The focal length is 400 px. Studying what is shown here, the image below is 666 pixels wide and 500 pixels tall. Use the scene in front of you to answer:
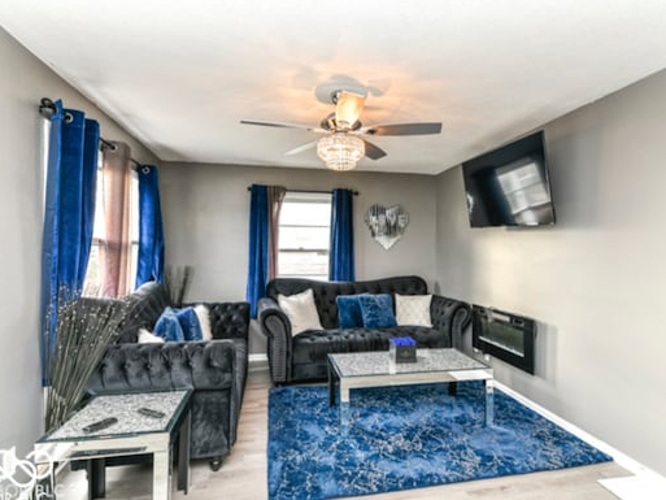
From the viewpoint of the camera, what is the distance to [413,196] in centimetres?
534

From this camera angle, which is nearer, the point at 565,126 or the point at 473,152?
the point at 565,126

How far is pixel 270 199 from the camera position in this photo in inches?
192

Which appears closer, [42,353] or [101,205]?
[42,353]

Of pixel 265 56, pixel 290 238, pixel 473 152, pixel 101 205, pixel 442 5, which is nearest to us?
pixel 442 5

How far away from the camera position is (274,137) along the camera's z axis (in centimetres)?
364

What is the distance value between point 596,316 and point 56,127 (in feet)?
11.7

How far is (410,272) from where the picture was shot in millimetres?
5338

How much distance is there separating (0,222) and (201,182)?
9.72 feet

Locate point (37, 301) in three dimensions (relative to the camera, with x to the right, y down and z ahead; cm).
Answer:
(-158, 28, 225)

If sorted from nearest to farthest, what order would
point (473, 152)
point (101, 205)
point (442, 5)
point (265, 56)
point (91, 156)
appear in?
point (442, 5), point (265, 56), point (91, 156), point (101, 205), point (473, 152)

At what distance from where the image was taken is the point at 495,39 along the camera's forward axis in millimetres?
1892

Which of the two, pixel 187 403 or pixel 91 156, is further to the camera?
pixel 91 156

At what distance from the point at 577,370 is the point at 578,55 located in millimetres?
2129

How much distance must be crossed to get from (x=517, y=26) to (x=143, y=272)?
373cm

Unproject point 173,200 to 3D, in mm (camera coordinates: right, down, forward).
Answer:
(-1866, -581, 4825)

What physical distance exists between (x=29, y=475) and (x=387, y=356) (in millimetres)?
2344

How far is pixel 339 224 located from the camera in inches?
198

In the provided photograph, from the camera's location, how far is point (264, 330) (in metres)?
3.93

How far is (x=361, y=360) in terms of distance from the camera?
320 centimetres

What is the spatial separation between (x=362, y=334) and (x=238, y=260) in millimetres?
1826

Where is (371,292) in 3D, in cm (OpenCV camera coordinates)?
(49, 53, 490)

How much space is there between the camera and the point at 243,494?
7.33 feet
